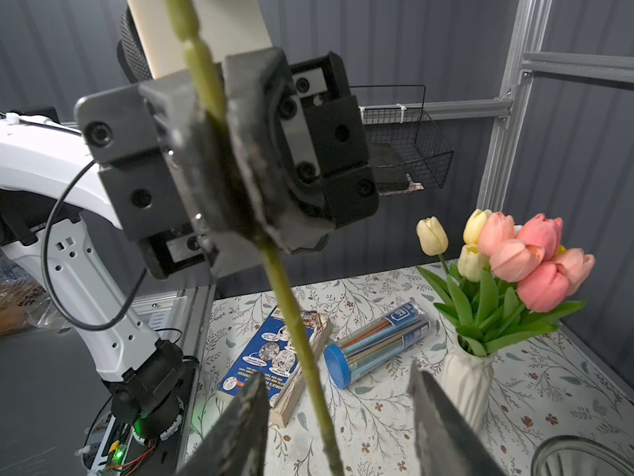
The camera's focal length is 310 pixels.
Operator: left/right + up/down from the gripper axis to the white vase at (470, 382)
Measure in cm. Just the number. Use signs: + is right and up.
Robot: [15.5, -25.8]
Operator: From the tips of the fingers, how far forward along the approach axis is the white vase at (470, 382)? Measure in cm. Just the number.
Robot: 19.3
